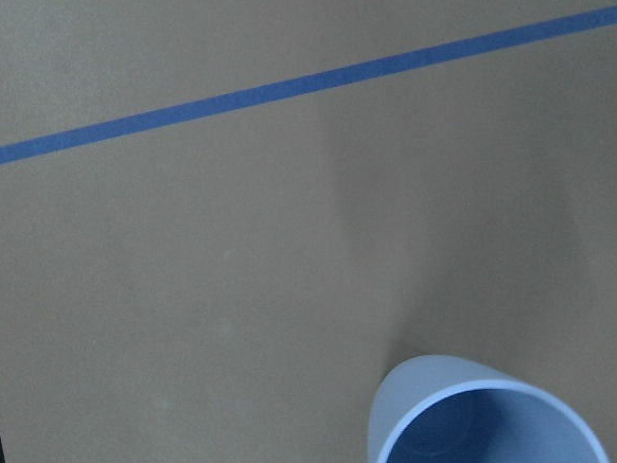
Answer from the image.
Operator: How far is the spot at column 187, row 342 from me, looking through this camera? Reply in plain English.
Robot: Roughly 10.9 inches from the viewpoint.
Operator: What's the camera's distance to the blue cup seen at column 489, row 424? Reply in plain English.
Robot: Looks like 10.0 inches.
